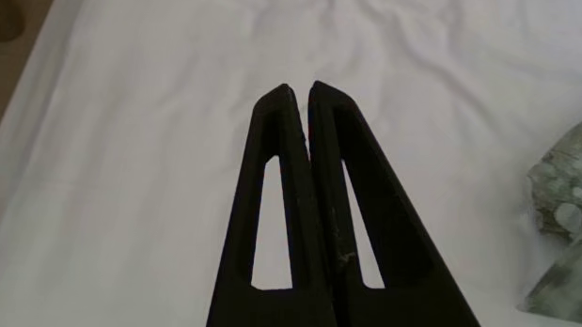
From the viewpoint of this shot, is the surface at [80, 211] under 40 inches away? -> yes
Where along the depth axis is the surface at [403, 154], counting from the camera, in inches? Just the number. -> 20.8
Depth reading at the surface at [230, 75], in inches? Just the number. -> 22.6
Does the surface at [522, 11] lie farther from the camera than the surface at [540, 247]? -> yes
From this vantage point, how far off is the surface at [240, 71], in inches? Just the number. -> 22.6
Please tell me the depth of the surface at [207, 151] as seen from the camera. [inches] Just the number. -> 21.1
